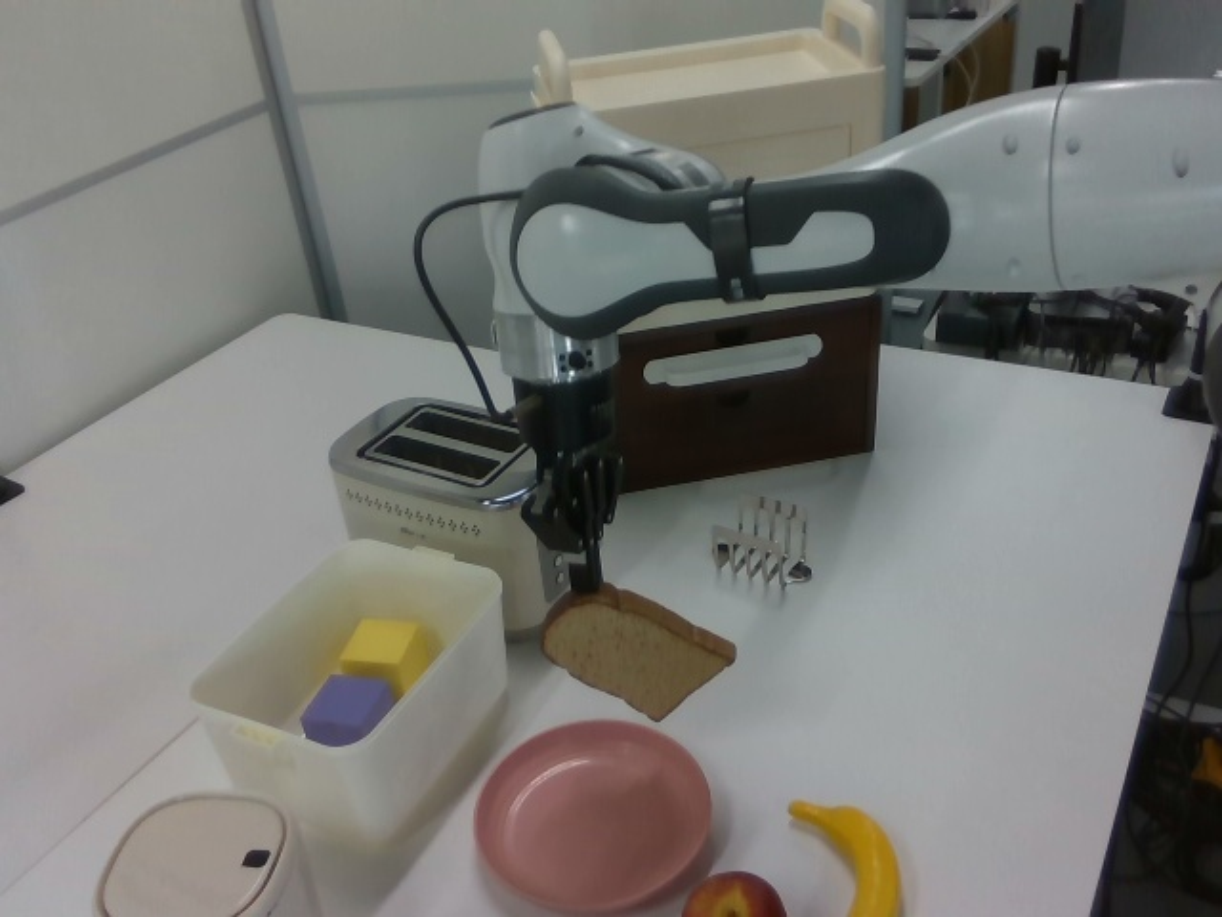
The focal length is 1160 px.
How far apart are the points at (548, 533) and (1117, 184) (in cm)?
45.1
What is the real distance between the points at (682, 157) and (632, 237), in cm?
12.9
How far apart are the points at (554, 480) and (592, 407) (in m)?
0.060
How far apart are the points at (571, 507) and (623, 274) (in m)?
0.252
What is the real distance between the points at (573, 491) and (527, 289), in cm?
21.4
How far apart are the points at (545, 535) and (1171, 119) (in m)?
0.490
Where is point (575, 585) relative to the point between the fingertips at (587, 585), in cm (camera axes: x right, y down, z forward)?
-0.9, -0.1, -1.2
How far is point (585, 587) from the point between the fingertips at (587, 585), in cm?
1.6
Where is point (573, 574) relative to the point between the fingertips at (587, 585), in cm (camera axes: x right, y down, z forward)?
-1.0, -1.1, -1.7
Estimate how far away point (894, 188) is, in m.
0.607
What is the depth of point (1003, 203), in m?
0.608
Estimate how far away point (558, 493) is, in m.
0.856
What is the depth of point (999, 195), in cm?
60.7
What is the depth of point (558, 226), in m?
0.668
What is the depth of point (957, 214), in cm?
61.2
